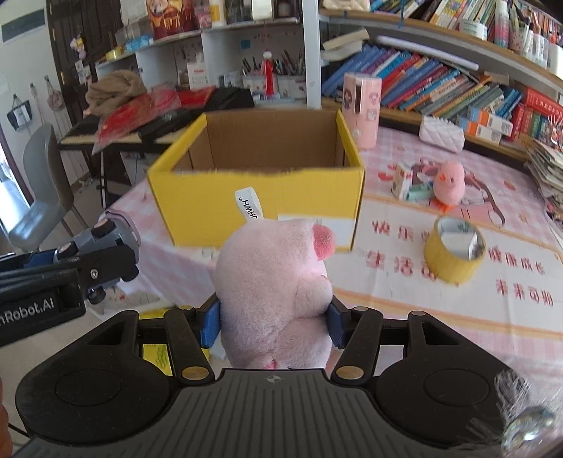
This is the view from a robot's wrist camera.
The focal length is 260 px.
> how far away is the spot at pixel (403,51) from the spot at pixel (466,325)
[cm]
69.8 cm
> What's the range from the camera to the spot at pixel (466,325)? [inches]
8.7 in
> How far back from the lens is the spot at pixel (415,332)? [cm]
7.2 cm
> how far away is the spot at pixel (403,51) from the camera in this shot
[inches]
21.0 in
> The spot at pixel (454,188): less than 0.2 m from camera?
No
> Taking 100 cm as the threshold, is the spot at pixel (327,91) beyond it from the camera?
No
